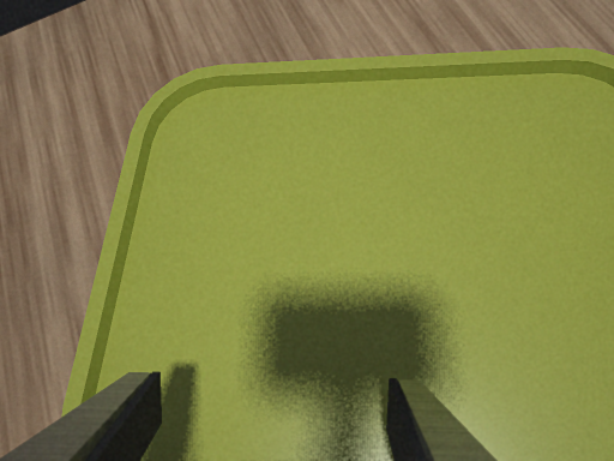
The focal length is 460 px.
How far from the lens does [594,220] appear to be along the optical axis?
0.16 meters

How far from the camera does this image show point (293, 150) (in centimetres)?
19.0

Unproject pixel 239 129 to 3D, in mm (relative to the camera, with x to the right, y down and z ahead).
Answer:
(-29, -44, 198)

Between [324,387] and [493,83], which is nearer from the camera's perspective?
[324,387]

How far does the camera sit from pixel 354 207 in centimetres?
17.6

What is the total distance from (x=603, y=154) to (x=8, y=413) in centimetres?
23.8

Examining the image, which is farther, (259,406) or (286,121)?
(286,121)

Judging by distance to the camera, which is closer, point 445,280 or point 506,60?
point 445,280

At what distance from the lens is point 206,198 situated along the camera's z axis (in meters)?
0.19

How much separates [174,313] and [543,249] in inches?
5.27

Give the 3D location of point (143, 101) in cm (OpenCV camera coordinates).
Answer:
(-7.7, -6.0, 21.5)

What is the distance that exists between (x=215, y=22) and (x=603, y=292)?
0.20 metres

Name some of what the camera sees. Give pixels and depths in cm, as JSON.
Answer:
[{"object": "tray", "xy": [366, 256], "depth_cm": 16.8}]

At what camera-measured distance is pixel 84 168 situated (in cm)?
20.5

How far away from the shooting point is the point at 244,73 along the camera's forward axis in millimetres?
200

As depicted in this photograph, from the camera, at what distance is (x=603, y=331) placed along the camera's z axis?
0.15 metres

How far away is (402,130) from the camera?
0.611 feet

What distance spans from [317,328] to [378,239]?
3.9cm
